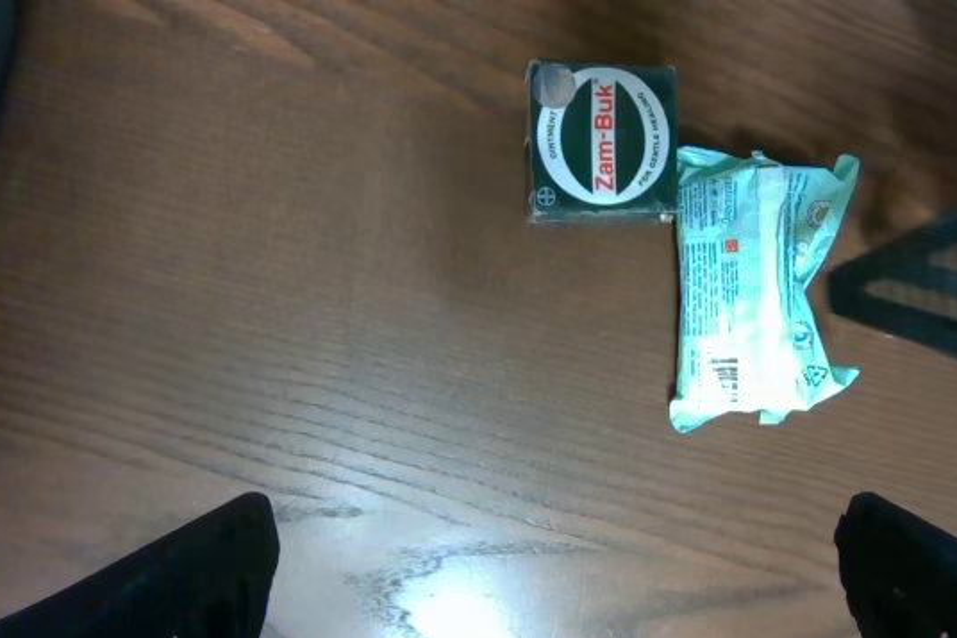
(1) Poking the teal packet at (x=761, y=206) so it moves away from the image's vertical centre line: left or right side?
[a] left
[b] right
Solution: a
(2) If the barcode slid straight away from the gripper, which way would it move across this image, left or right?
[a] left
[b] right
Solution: b
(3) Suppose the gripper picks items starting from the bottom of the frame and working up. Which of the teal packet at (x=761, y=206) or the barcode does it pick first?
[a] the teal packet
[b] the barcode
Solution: b
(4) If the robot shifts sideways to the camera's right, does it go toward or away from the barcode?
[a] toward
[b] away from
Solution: a
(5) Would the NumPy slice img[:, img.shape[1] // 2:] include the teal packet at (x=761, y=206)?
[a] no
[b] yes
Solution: b
